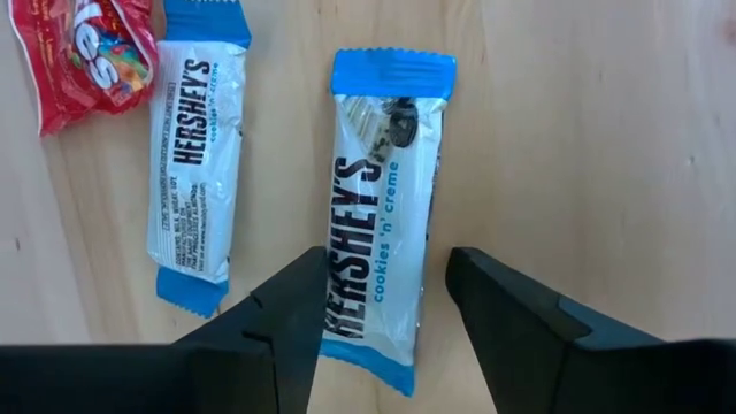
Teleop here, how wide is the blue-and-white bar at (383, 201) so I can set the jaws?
27mm
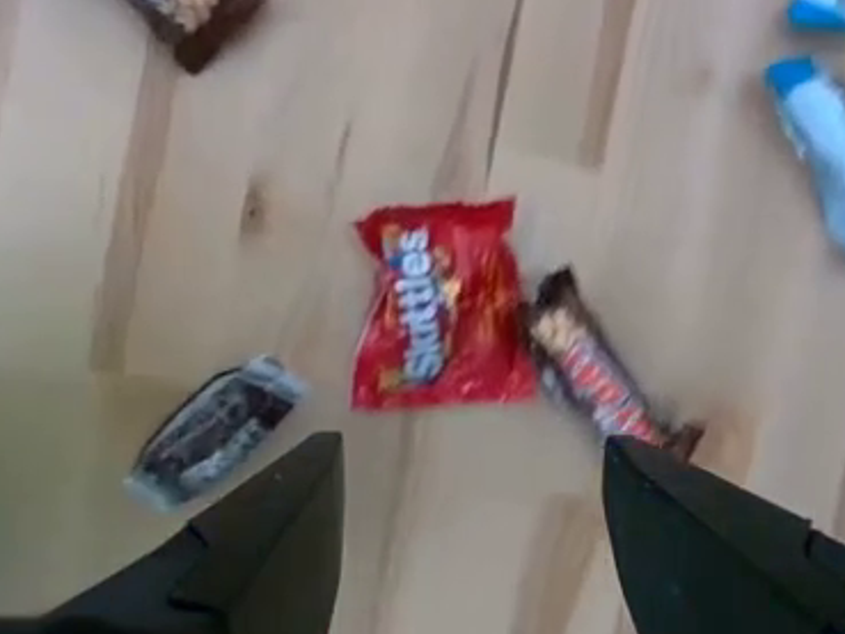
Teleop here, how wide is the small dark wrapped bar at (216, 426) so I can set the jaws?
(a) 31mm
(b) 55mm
(a)
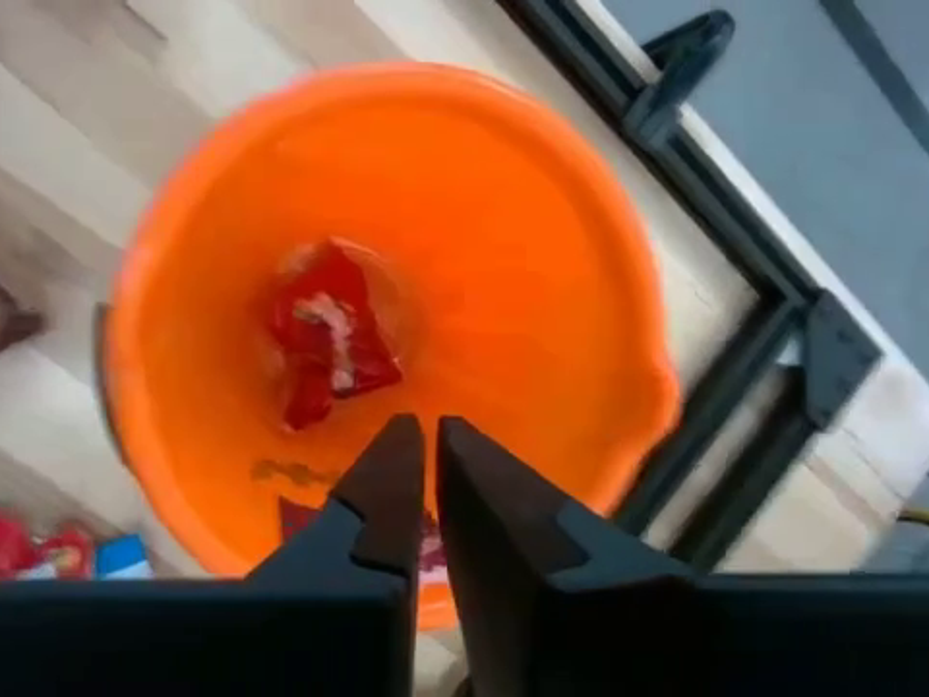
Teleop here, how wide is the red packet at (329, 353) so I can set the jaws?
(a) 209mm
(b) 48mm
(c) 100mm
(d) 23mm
(b)
